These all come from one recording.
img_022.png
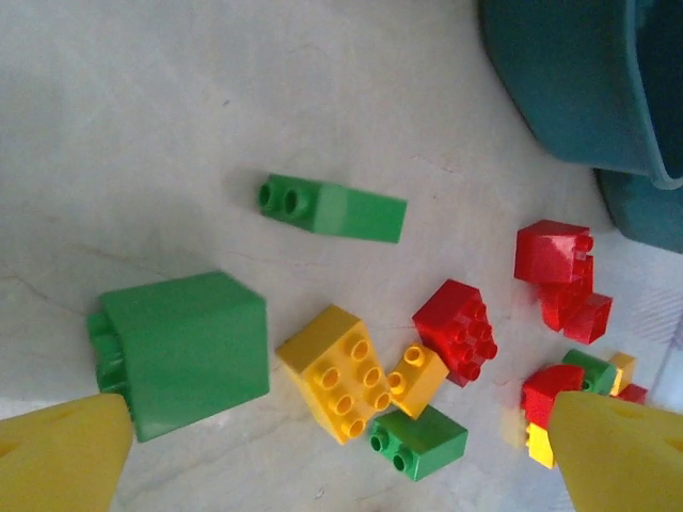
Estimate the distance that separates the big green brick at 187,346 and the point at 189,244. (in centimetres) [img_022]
3.8
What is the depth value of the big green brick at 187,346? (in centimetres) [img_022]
10.8
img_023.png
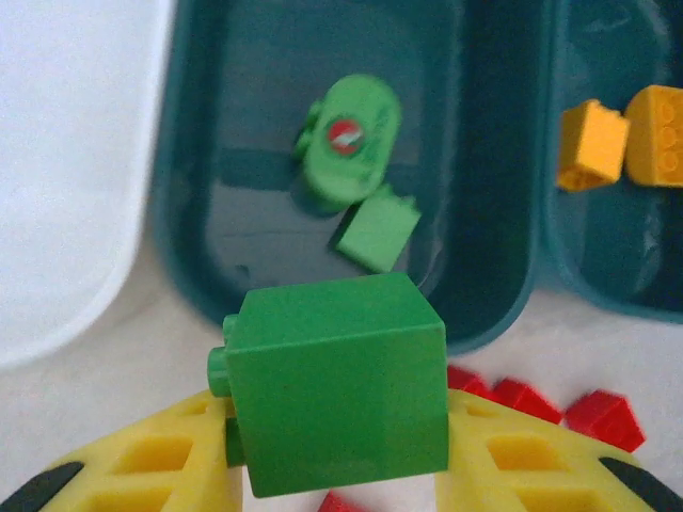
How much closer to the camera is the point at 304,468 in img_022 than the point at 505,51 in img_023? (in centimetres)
3.0
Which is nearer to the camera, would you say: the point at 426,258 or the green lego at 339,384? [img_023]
green lego at 339,384
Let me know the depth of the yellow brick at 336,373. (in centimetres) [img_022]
15.7
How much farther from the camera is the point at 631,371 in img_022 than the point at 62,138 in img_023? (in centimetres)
24.1
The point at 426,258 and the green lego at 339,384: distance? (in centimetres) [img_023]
18.0
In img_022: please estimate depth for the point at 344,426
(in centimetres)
16.9
